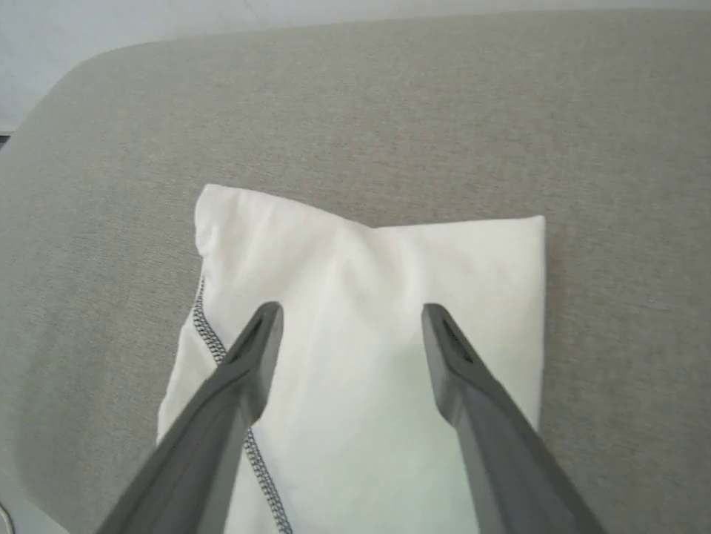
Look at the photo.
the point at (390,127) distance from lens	24 centimeters.
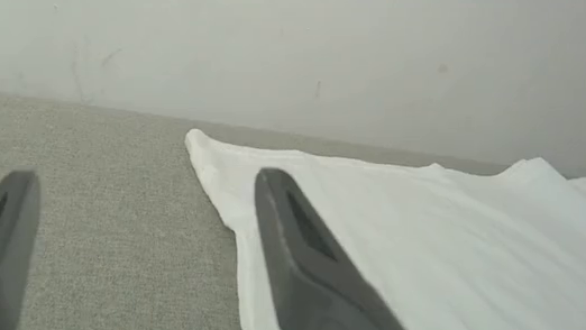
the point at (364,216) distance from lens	37 centimeters.
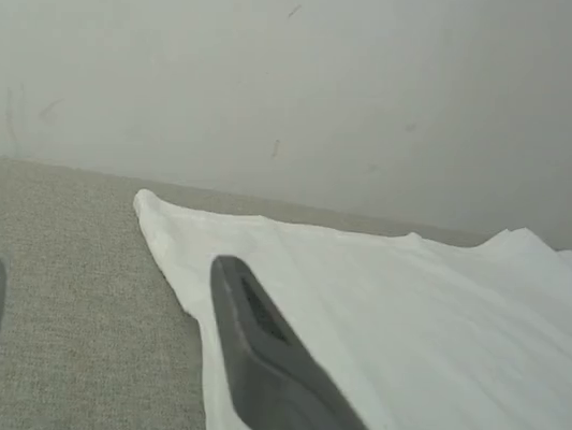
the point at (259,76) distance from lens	50 centimeters.
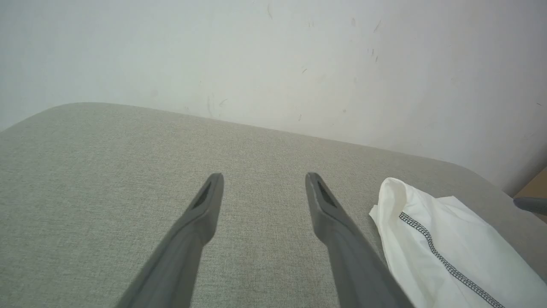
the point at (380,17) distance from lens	49 centimeters.
